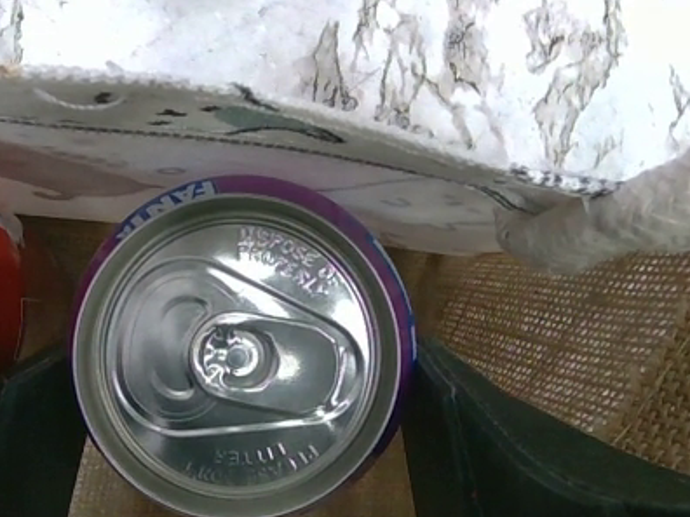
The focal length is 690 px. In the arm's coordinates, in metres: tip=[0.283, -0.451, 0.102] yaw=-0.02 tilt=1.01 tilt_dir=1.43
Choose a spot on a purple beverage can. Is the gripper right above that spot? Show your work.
Purple beverage can: pixel (243, 336)
Going straight down, the gripper lands at: (245, 351)
Error right in the image ≈ -0.005 m
Error up in the image ≈ 0.003 m
Image right, in the arm's axes = (cos(yaw), sin(yaw)) = (cos(-0.02), sin(-0.02)) = (1.000, -0.020)
Image up, in the arm's axes = (-sin(yaw), cos(yaw)) = (0.020, 1.000)
Move = error right × image right + error up × image up = -0.005 × (1.000, -0.020) + 0.003 × (0.020, 1.000) = (-0.005, 0.003) m
Goal = tip + move = (0.283, -0.451) + (-0.005, 0.003) = (0.278, -0.448) m
Length of the move = √((-0.005)² + 0.003²) = 0.006 m
Lined up (within 0.02 m)? 0.006 < 0.02, so yes
